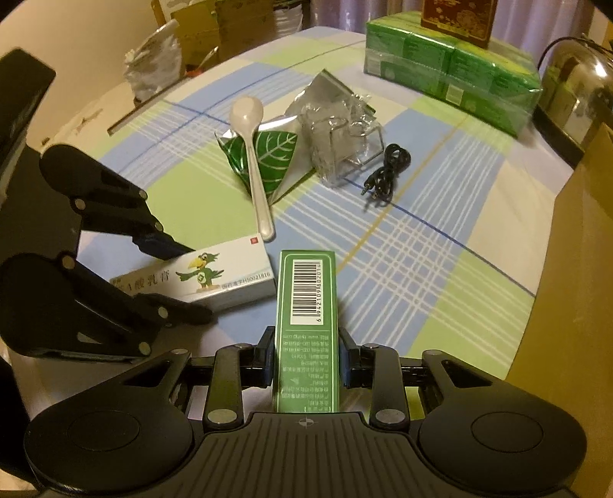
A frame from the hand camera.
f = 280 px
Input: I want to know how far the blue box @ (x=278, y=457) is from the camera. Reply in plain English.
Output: No blue box in view, so I can't say.
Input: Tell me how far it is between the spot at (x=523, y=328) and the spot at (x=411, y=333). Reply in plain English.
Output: Just about 10.3 cm.
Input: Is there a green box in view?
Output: yep
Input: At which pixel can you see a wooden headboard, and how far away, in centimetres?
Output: The camera can't see the wooden headboard from here.
